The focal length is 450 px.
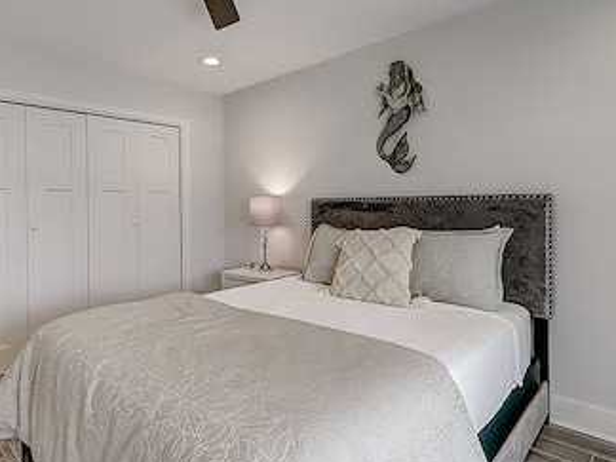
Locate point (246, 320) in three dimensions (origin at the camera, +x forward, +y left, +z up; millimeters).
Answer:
(2023, 297, -397)

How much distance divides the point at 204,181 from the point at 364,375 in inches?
132

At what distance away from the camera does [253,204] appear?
12.7ft

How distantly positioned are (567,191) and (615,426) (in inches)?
48.3

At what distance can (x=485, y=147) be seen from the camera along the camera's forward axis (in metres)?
2.81

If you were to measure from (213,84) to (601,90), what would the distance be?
301 centimetres

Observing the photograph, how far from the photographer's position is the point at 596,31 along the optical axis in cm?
240

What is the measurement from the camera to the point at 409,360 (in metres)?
1.55

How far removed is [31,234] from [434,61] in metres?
3.14

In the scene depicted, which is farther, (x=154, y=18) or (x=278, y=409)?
(x=154, y=18)

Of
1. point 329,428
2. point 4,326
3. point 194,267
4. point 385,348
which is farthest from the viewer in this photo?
point 194,267

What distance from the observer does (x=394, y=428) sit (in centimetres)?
125

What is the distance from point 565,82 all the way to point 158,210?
3.23 metres

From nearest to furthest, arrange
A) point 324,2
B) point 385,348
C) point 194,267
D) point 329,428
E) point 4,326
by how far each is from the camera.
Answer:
point 329,428 < point 385,348 < point 324,2 < point 4,326 < point 194,267

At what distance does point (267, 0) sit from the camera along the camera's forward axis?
8.19ft

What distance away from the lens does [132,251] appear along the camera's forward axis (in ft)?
12.6

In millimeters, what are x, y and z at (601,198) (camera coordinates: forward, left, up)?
(2451, -1494, 180)

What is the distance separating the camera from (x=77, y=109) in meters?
3.35

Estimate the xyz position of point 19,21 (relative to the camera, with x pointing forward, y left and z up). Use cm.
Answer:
(259, 184, 133)

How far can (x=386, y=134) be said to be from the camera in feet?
10.5

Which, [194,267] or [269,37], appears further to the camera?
[194,267]

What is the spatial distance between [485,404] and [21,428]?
6.06 feet
